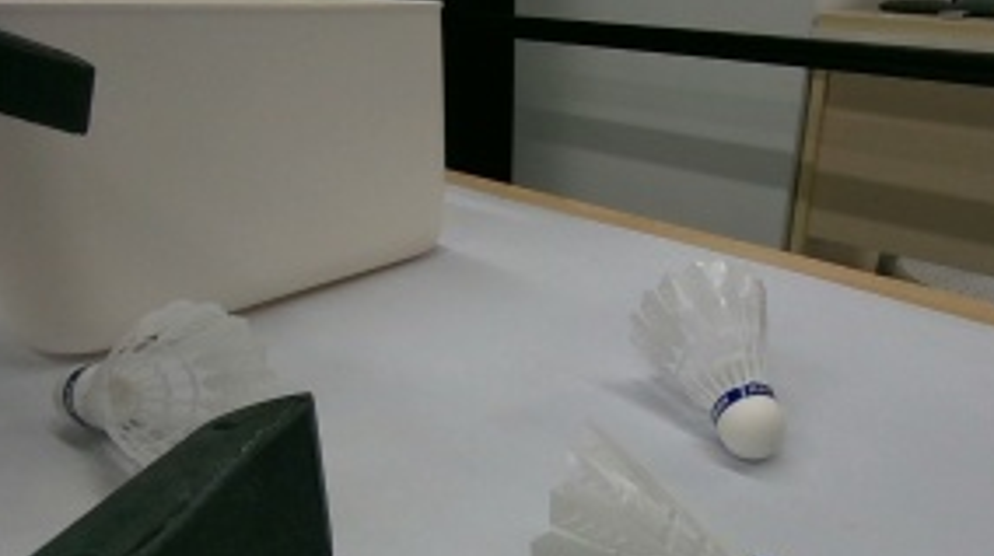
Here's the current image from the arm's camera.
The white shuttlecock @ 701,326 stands 2.2 inches high.
